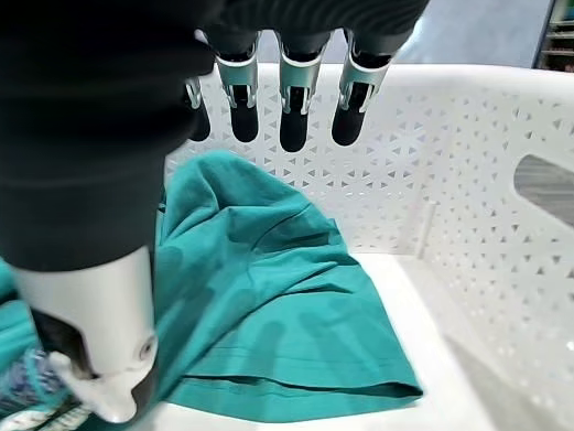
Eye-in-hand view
depth of the spot at pixel [484, 279]
(Unit: inches)
Answer: The spot at pixel [484, 279] sits about 9.0 inches away.
Let me know the depth of the spot at pixel [369, 247]. (Unit: inches)
Answer: Close to 12.6 inches.
Need to know if the spot at pixel [88, 380] is further from the camera than the spot at pixel [526, 411].
Answer: no
Can you tell how far the spot at pixel [309, 206] is from the camera? (Unit: inches)
Answer: I'd estimate 11.3 inches.
Which is farther from the spot the photo was taken from, the spot at pixel [414, 233] or the spot at pixel [208, 50]?
Answer: That would be the spot at pixel [414, 233].
